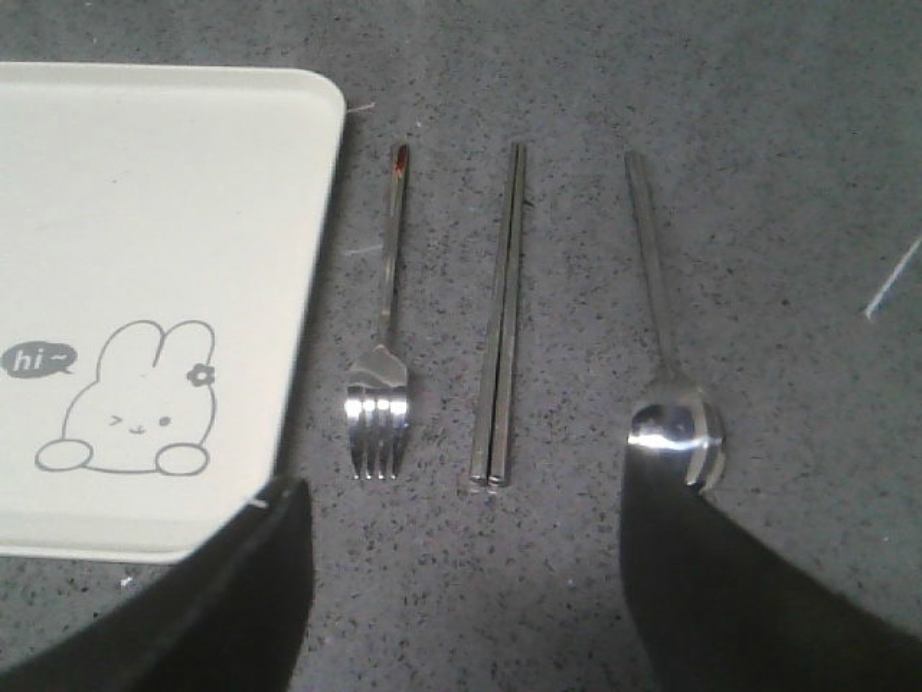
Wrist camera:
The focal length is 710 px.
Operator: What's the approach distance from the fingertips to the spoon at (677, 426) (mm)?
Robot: Estimated 152 millimeters.
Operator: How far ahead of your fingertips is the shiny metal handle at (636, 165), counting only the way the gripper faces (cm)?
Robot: Roughly 27.0 centimeters.
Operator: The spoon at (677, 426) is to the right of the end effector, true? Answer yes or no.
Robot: yes
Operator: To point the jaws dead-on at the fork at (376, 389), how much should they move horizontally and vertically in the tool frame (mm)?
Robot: Shift 37 millimeters left and 53 millimeters down.
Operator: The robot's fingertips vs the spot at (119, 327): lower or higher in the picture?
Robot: The robot's fingertips are lower in the picture.
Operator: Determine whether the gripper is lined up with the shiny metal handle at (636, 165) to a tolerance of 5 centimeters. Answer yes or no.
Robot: no
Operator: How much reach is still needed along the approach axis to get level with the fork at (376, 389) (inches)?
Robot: 6.4 inches along the approach axis.
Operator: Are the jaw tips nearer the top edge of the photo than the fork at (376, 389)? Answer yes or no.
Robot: No.
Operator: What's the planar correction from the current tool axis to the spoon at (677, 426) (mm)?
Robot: Move 83 millimeters right and 63 millimeters down.
